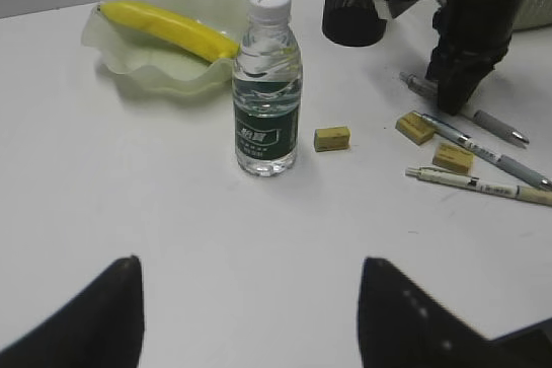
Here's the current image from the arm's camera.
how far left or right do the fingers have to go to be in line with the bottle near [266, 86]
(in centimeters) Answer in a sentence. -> The left/right gap between the gripper fingers and the bottle near [266, 86] measures 1.8 cm right.
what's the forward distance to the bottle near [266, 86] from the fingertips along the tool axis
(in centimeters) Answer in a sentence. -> The approach-axis offset between the TCP and the bottle near [266, 86] is 28.6 cm.
